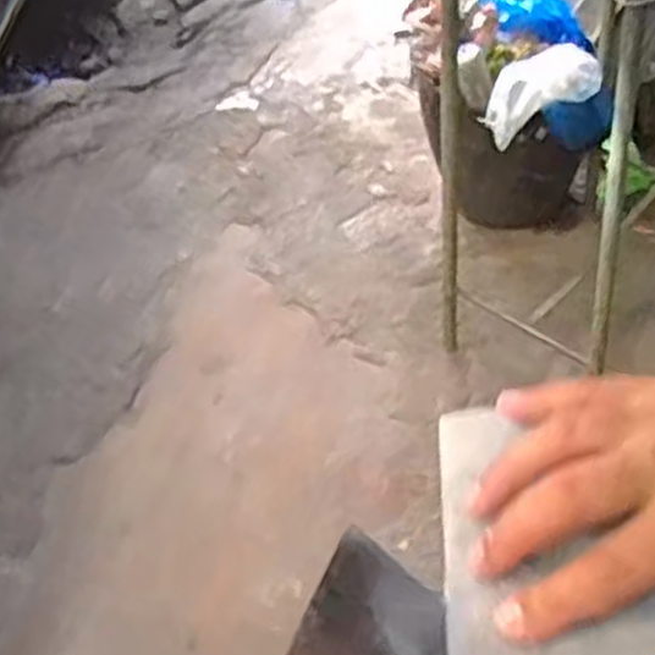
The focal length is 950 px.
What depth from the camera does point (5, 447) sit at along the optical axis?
2047 millimetres

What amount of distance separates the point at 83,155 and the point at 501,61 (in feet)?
4.165

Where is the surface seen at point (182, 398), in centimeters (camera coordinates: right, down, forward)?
(-29.2, 15.3, 206.8)

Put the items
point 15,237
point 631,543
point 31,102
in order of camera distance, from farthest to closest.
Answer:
1. point 31,102
2. point 15,237
3. point 631,543

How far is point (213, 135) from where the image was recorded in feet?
8.621

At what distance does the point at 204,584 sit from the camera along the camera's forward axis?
176.5 centimetres

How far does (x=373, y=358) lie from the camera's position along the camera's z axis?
1960mm

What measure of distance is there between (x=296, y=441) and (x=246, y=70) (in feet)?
4.255

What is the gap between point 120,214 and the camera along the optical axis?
249.0 cm

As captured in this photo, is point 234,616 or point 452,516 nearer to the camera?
point 452,516

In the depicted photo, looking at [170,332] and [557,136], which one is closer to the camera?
[557,136]

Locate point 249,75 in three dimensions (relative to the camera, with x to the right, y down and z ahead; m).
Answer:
(-0.202, -0.711, 2.803)

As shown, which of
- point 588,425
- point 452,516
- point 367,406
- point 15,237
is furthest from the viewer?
point 15,237

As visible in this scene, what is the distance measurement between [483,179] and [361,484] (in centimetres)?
69.3

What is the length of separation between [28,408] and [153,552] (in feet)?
1.569

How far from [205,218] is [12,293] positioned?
0.457 metres

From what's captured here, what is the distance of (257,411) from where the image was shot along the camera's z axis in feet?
6.665

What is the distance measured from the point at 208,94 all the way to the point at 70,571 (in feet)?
4.830

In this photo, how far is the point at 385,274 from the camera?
214.9 centimetres

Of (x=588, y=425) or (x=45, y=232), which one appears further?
(x=45, y=232)

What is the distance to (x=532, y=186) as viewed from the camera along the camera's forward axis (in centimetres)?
206.1

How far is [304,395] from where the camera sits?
204.2cm

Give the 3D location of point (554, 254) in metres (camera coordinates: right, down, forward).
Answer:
(0.539, -0.173, 2.196)
